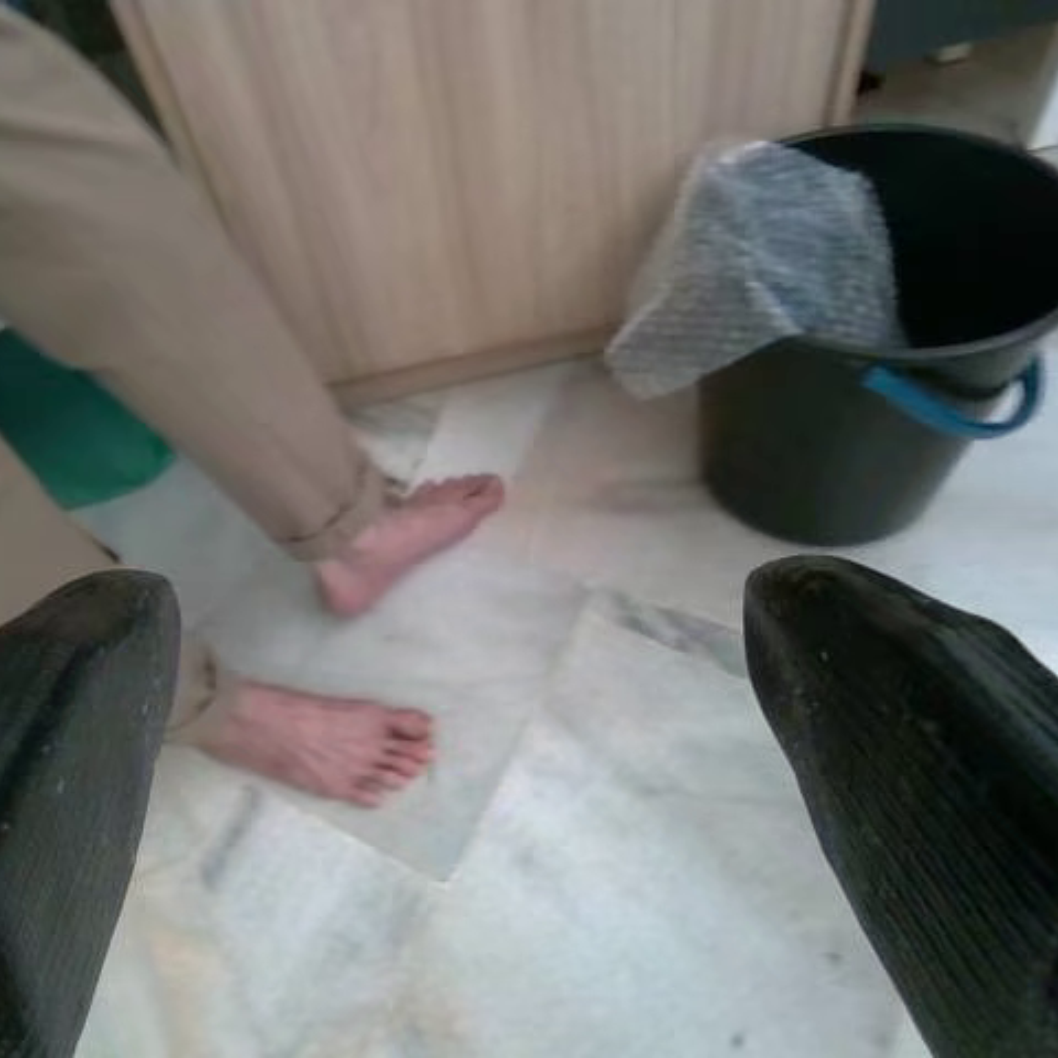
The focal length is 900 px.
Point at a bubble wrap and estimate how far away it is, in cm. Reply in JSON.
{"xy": [772, 252], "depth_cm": 68.9}
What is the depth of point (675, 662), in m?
0.790
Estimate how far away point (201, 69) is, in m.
0.696
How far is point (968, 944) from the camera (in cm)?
6.6
